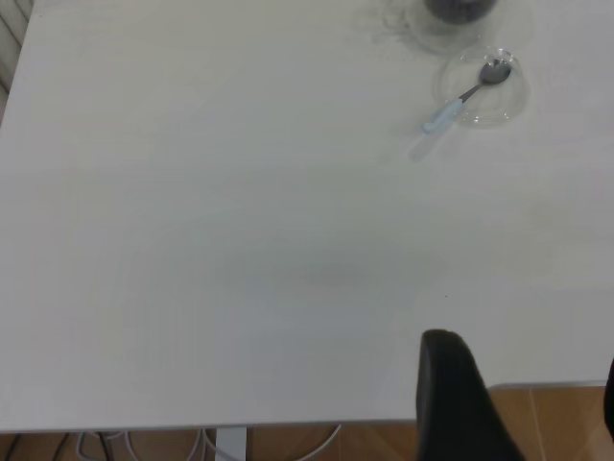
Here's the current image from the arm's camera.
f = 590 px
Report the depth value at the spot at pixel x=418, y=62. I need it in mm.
594 mm
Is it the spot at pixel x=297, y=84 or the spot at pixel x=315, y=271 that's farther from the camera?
the spot at pixel x=297, y=84
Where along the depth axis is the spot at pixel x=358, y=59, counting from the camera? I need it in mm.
597 mm
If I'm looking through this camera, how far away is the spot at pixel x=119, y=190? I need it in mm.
536 mm
